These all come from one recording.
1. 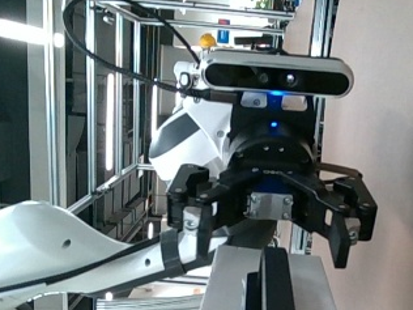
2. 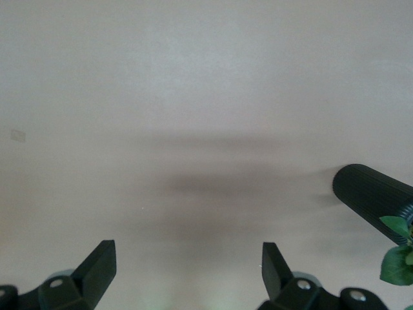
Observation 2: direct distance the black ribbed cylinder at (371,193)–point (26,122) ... 69.6 cm
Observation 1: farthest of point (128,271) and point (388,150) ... Point (388,150)
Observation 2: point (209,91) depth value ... 51.5 cm
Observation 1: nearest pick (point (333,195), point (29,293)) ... Point (333,195)
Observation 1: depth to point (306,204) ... 36.3 cm
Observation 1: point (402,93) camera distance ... 57.9 cm
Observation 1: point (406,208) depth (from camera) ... 52.0 cm
